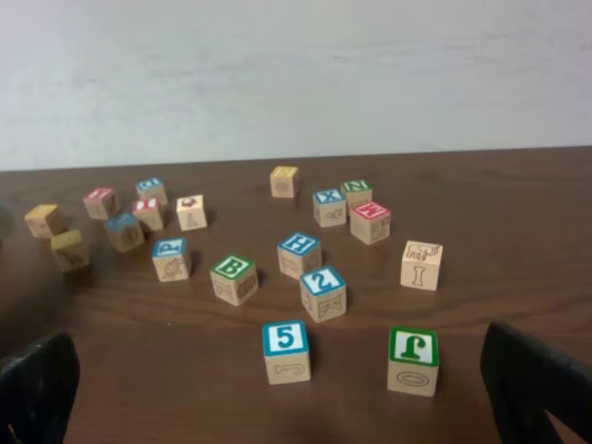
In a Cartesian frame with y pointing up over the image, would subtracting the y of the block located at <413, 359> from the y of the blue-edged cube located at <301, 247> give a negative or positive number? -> positive
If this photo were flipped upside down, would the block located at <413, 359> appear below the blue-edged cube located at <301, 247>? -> no
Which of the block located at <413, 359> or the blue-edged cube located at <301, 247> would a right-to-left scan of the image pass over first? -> the block
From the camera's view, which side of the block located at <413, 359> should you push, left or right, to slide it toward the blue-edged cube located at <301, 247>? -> right
